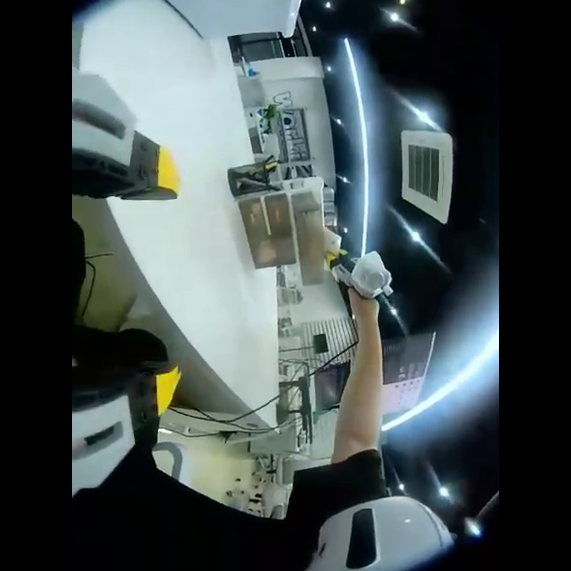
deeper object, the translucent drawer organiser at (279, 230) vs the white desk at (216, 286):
translucent drawer organiser
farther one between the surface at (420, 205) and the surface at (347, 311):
surface at (347, 311)
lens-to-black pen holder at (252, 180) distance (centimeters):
46.4
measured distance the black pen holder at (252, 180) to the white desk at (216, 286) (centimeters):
30.8
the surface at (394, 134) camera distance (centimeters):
216.6
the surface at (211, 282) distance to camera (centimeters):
29.7
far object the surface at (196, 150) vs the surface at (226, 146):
surface at (226, 146)
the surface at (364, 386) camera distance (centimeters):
34.9
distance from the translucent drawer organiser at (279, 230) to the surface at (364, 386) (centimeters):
44.3
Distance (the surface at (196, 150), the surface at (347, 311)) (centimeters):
584.2
